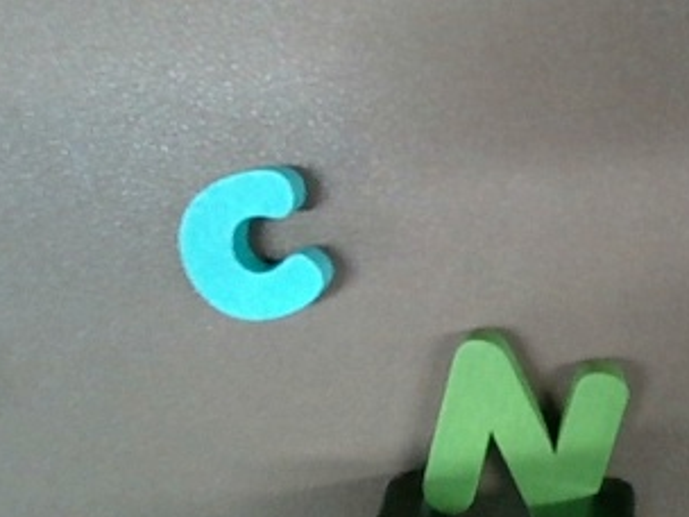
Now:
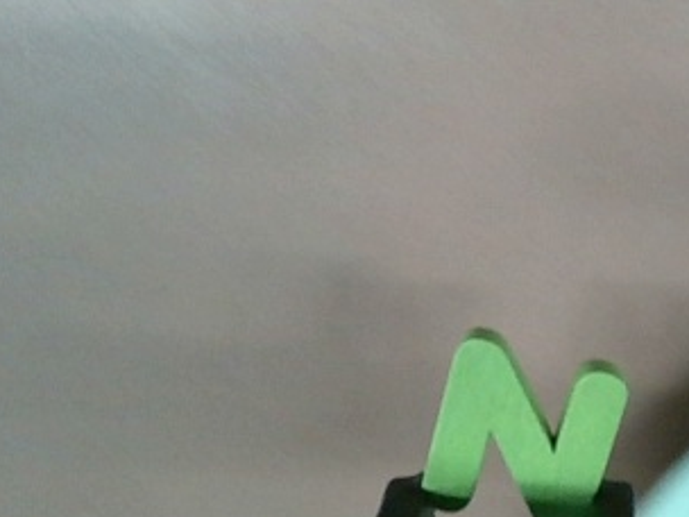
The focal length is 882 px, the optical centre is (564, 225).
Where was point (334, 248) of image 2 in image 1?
out of view
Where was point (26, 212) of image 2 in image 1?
out of view
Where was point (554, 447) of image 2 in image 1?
moved
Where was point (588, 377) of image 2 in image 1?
moved
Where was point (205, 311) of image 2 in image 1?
out of view
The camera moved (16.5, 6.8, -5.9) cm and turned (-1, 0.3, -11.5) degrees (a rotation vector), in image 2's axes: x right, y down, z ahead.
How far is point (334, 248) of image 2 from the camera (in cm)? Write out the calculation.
Match in image 1: out of view, so can't triangulate
Depth: about 21.9 cm
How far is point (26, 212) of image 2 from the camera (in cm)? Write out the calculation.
Match in image 1: out of view, so can't triangulate
Depth: about 21.9 cm
